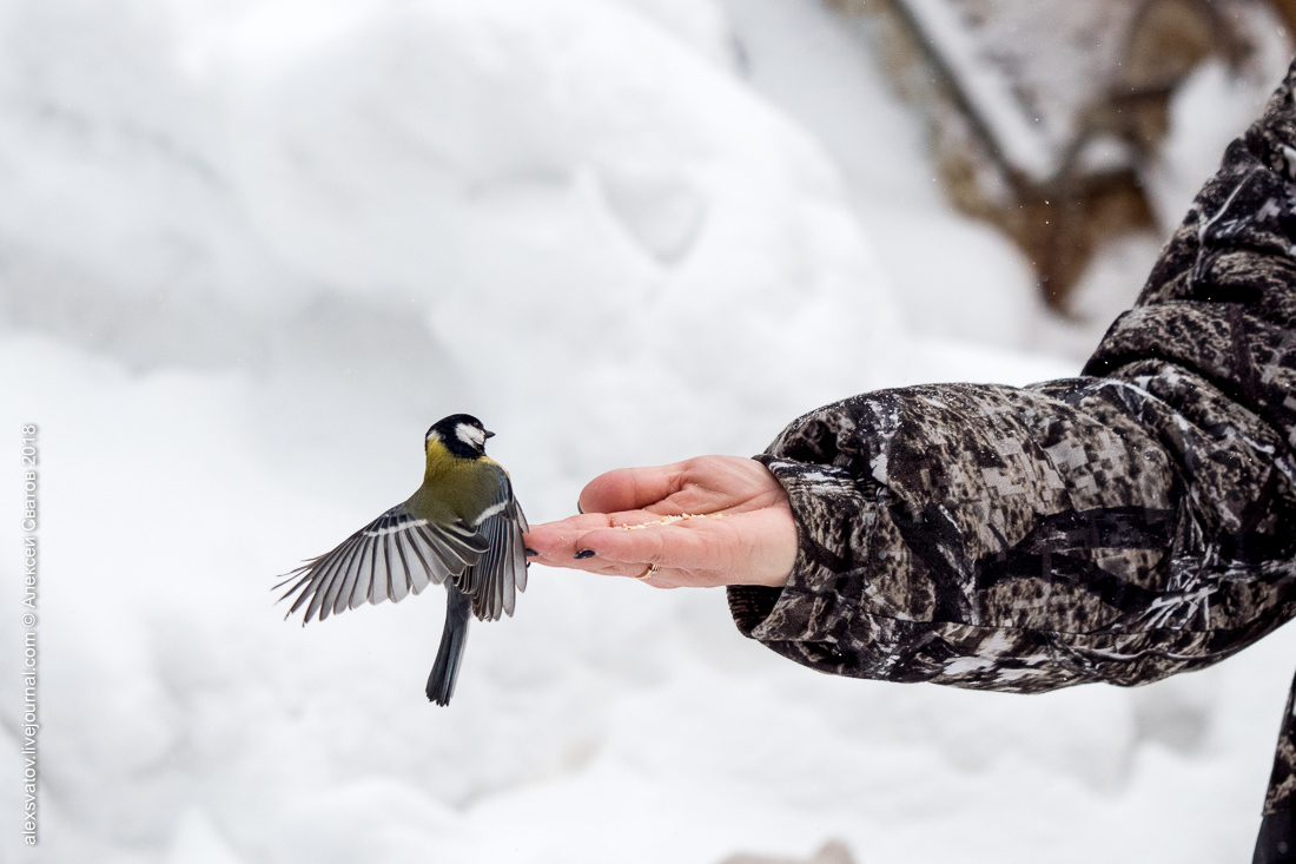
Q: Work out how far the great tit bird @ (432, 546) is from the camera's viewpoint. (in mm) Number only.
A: 695
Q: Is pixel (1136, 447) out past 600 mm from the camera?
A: yes
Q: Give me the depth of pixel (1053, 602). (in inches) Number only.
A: 28.4
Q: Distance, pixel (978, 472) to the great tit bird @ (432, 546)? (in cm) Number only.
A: 33.2
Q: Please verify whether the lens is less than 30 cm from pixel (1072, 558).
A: no
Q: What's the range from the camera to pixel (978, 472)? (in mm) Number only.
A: 723
